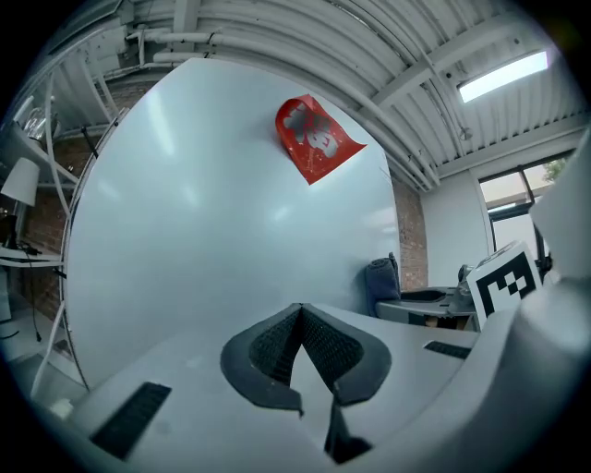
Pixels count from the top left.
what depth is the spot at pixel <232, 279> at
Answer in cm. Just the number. 11.2
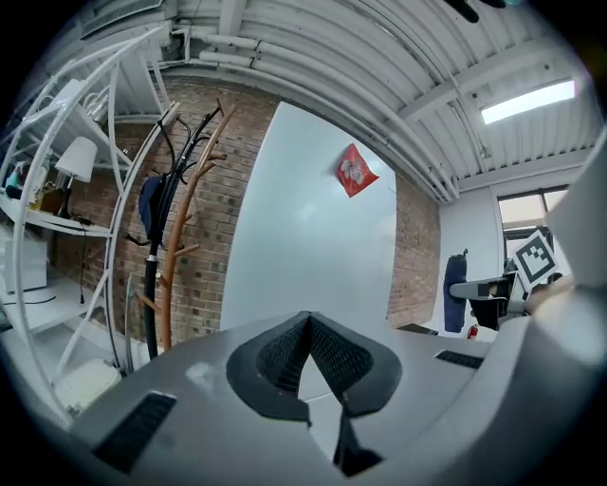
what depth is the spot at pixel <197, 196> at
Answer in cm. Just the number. 72.5
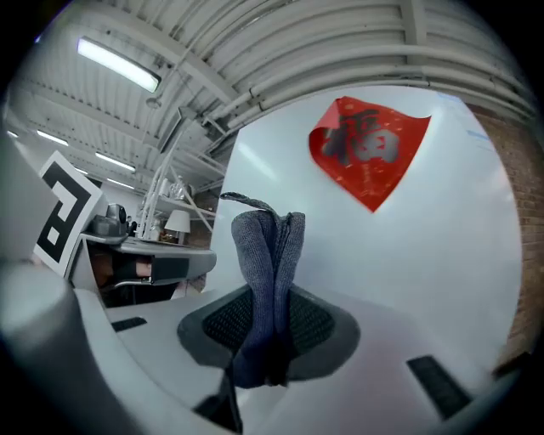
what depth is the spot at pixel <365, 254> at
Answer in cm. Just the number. 10.4
